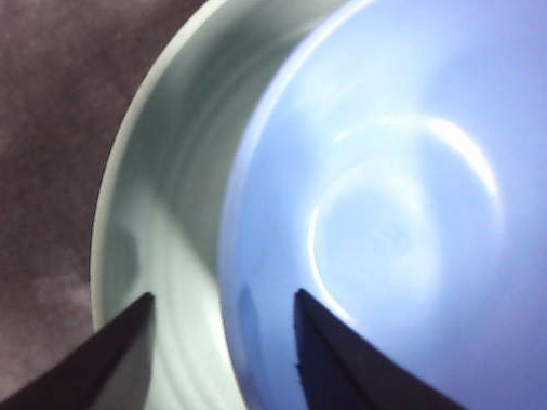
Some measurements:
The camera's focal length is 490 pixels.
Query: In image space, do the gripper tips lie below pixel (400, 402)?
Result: nope
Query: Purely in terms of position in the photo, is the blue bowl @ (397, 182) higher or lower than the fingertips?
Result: higher
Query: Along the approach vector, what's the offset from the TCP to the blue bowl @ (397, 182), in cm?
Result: 4.3
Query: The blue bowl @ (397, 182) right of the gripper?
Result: yep
